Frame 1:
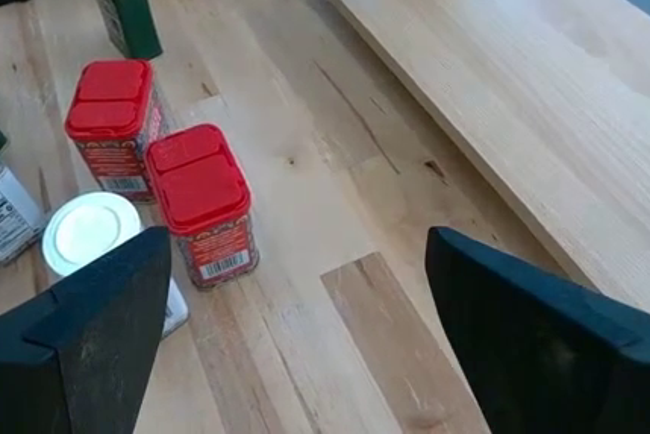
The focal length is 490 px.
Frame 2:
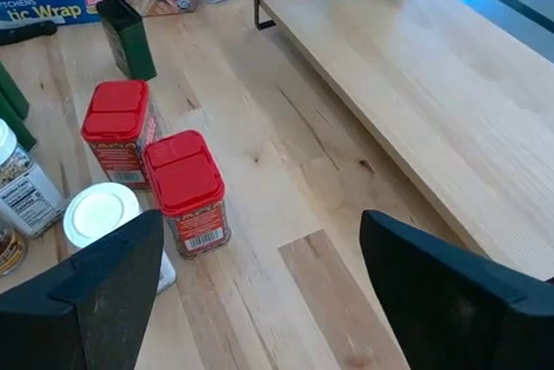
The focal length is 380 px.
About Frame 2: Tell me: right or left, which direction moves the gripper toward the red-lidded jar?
left
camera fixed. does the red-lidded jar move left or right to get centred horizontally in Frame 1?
right
